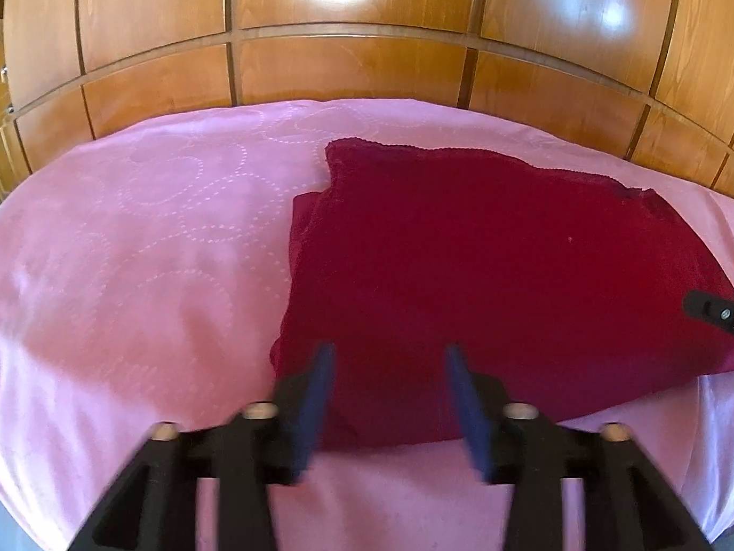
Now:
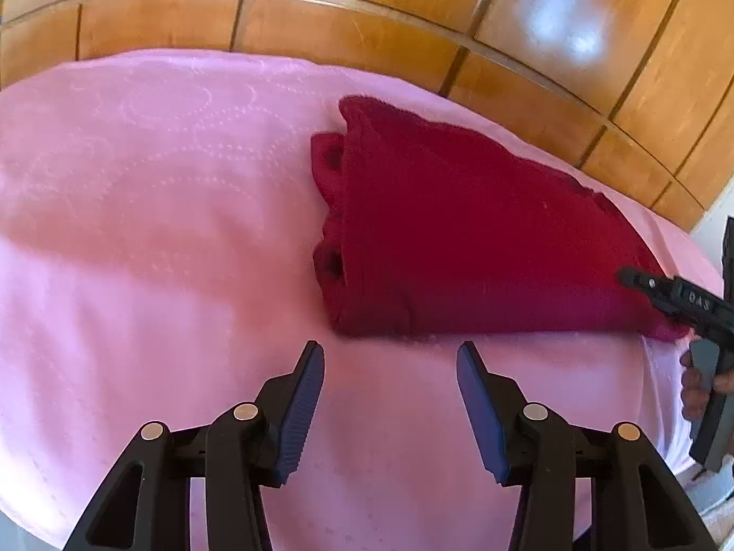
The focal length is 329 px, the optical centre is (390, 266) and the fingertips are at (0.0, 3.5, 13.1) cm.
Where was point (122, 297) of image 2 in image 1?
[104, 409]
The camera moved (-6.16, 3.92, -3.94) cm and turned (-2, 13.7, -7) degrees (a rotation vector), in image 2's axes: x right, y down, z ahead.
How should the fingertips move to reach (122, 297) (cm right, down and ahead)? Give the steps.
In image 1: (104, 409)
Lens distortion: too large to triangulate
Estimated depth ~ 12.2 cm
Right of the camera ~ -13.2 cm
Down from the camera ~ 1.5 cm
Offset = (right, down, depth) - fingertips = (-13.2, 1.5, 12.2) - (0.0, 3.5, 13.1) = (-13.2, -2.0, -0.9) cm
Is that point where the fingertips would close? no
